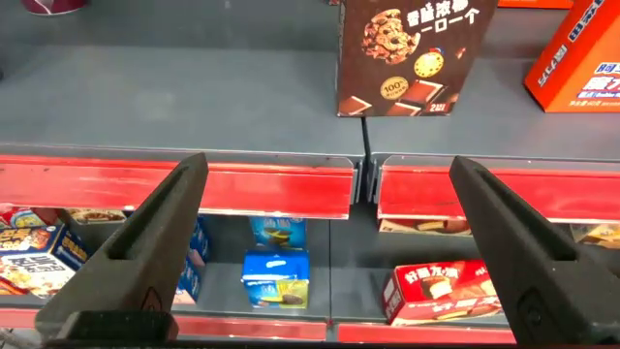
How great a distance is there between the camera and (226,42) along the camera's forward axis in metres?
0.320

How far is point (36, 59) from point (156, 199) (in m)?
0.325

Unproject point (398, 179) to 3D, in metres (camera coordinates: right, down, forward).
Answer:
(0.063, 0.005, 0.221)

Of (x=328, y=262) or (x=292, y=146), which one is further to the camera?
(x=328, y=262)

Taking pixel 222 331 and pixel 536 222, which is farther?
pixel 222 331

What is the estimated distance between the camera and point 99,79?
28.4 cm

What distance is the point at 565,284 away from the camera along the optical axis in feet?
0.234

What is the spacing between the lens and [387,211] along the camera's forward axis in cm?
23.3

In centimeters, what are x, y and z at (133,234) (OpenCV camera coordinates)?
(-4.6, 1.6, 8.3)

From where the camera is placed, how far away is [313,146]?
0.751ft

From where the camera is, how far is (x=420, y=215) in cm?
23.4

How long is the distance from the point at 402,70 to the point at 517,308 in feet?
0.560

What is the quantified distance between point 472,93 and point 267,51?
0.624ft

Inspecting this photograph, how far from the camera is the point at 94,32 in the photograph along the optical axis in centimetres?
33.5

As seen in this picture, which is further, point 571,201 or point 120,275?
point 571,201

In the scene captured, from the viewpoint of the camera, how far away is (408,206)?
0.761ft

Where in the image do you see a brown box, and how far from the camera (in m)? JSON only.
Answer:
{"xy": [412, 58], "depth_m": 0.210}

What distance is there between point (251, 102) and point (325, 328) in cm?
44.5
